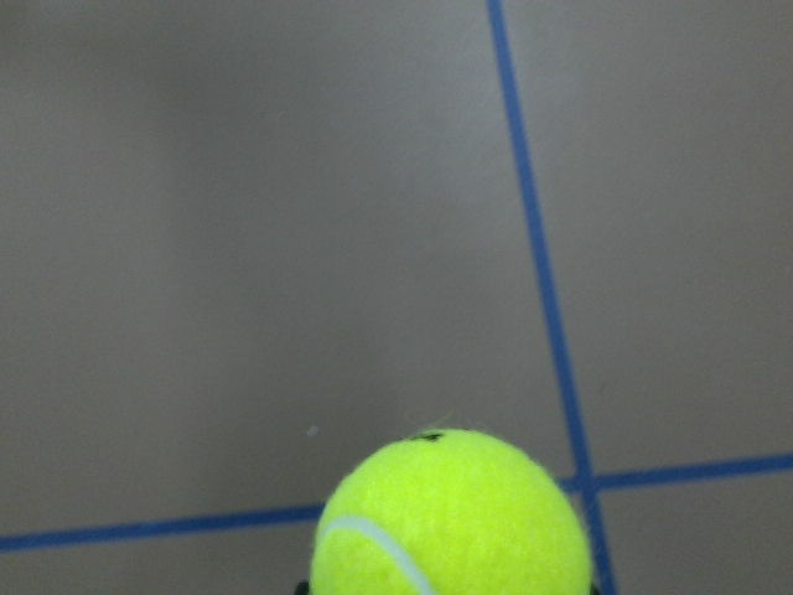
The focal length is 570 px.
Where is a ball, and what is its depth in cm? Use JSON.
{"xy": [447, 513], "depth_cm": 11.2}
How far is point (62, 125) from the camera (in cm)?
42.7
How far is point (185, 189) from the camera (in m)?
0.410
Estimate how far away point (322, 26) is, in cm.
40.6
